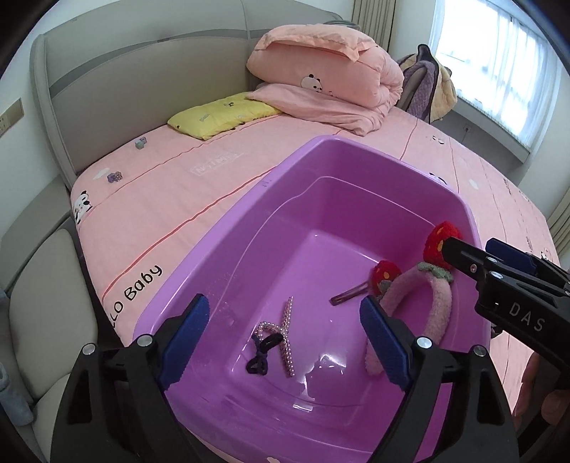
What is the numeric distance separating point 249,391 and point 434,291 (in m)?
0.257

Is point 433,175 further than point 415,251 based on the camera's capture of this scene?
Yes

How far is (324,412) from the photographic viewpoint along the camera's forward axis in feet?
0.720

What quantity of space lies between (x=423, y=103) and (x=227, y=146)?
1421 mm

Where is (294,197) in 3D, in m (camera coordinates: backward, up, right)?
(-0.272, 0.051, 0.011)

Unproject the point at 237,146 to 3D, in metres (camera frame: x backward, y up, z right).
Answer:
(-0.605, 0.275, -0.146)

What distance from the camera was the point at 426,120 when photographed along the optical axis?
1228mm

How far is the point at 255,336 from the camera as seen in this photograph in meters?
0.253

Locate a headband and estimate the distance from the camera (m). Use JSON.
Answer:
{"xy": [436, 306], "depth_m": 0.182}

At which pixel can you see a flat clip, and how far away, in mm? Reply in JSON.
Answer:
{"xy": [347, 294], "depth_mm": 336}

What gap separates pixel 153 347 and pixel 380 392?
28.0cm

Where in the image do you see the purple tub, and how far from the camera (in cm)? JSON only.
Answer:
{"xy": [356, 149], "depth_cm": 28.9}

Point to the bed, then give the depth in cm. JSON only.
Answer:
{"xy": [160, 185], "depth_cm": 46.3}

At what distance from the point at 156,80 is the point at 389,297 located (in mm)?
946

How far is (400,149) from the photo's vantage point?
0.739 meters

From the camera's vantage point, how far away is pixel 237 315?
0.232 metres

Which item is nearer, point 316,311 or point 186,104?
point 316,311

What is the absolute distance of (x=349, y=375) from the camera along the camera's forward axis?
25.5 centimetres

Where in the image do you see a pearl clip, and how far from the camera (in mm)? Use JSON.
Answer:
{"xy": [284, 332], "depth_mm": 268}

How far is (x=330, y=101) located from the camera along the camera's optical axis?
29.18 inches

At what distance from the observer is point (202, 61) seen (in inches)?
24.08

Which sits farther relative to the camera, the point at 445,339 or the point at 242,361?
the point at 242,361

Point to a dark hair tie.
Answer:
[261,352]
